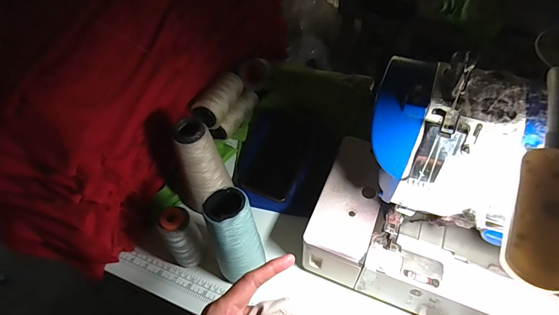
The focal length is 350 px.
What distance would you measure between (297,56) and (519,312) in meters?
1.721

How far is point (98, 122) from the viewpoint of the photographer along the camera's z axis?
1.348 feet

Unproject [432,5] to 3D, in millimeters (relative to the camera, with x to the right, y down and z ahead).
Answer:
(608, -604, 1378)

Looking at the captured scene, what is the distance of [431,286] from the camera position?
382mm

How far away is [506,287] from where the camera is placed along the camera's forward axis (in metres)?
0.382

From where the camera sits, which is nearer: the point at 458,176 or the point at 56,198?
the point at 458,176

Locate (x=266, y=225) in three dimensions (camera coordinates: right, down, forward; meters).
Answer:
(-0.020, 0.108, 0.547)

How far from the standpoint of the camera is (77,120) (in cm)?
38.0

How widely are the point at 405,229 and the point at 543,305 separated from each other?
0.154 metres

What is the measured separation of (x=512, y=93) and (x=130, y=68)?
42.0cm

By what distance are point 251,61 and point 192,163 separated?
0.267m

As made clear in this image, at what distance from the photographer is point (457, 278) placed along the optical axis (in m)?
0.385

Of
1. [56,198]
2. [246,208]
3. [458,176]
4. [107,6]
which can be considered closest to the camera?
[458,176]

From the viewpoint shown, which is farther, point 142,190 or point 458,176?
point 142,190

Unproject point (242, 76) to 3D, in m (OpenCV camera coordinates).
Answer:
(-0.068, -0.150, 0.643)

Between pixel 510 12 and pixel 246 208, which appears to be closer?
pixel 246 208

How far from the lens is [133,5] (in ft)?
1.437

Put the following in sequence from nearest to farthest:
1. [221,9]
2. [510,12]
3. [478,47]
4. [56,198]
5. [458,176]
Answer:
1. [458,176]
2. [56,198]
3. [221,9]
4. [478,47]
5. [510,12]

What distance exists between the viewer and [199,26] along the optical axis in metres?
0.550

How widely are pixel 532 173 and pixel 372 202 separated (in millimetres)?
263

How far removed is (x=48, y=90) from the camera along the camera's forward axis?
363mm

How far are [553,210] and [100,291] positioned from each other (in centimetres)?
134.3

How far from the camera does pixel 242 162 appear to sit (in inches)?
24.20
